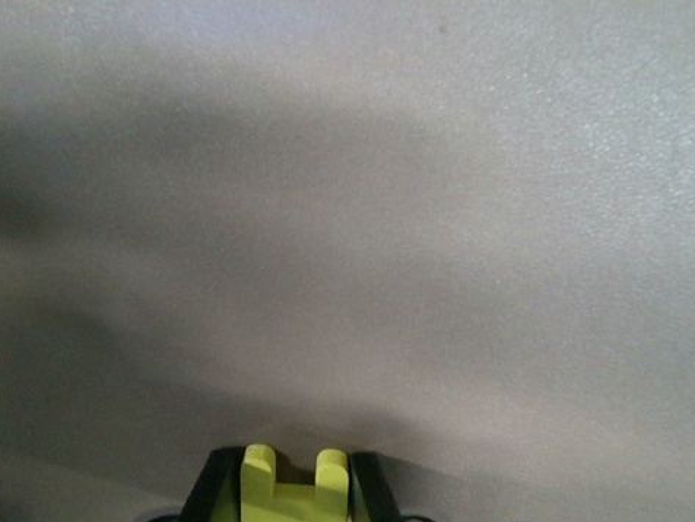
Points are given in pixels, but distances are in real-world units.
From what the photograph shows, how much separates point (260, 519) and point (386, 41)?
0.402 ft

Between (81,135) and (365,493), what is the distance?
110mm

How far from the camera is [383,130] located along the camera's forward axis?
13.5cm

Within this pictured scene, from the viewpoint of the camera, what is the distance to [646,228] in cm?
13.6

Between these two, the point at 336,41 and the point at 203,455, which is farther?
the point at 203,455

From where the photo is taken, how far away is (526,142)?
0.439ft

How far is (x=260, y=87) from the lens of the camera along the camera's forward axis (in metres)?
0.134

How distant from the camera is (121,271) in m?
0.144

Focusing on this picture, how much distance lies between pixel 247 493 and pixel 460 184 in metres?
0.095

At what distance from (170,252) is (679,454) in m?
0.141

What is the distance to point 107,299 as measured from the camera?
14.6 cm

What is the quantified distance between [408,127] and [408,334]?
5.1 cm

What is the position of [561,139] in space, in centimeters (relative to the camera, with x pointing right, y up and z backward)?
(5.0, 2.8, -13.3)

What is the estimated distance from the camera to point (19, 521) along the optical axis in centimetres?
16.1

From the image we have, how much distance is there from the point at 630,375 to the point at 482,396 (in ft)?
0.122

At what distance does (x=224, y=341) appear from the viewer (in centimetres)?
14.7

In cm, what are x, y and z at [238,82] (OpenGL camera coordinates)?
(-2.6, 4.2, -13.4)

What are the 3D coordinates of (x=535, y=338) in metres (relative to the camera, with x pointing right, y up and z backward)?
(0.047, -0.020, -0.143)

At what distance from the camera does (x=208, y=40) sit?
0.132 meters
